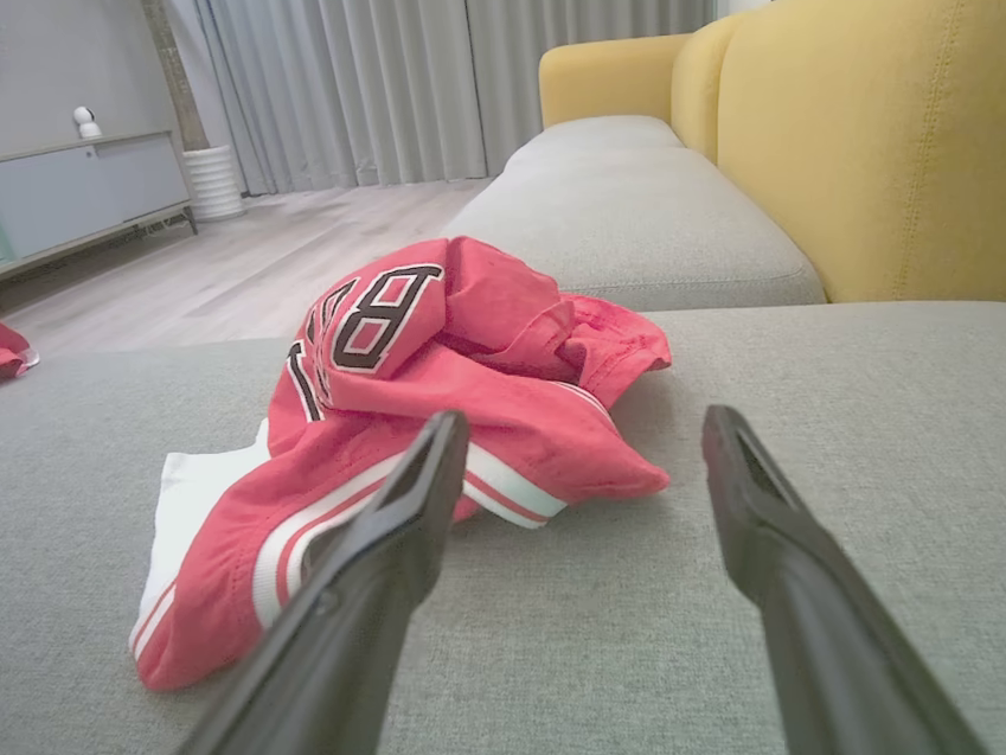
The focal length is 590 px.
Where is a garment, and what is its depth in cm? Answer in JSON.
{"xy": [447, 331], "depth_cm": 27.4}
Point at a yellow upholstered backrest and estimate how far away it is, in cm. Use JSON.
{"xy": [973, 94], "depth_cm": 51.7}
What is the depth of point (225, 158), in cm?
316.2
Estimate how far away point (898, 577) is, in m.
0.225
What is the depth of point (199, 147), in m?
3.206
